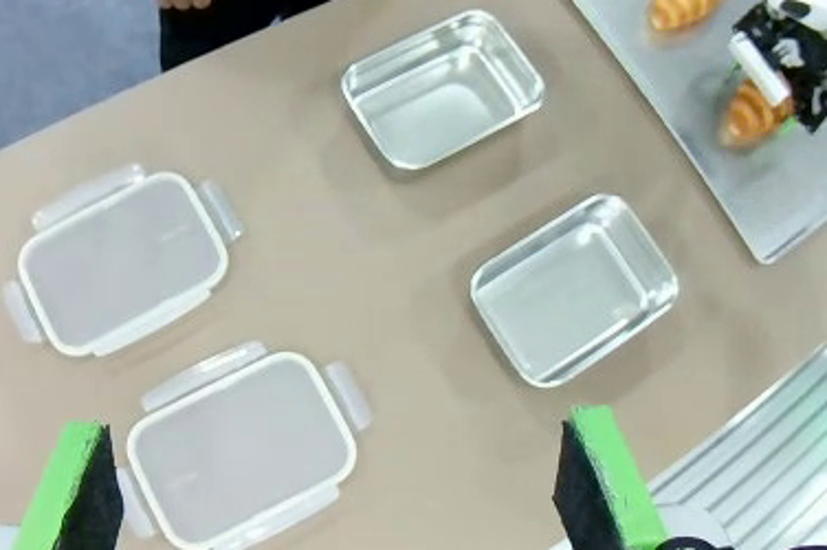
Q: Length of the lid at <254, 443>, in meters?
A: Approximately 0.189 meters
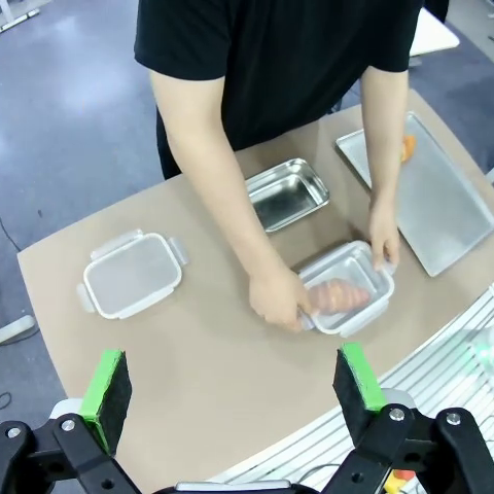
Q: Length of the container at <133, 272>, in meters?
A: Approximately 0.235 meters
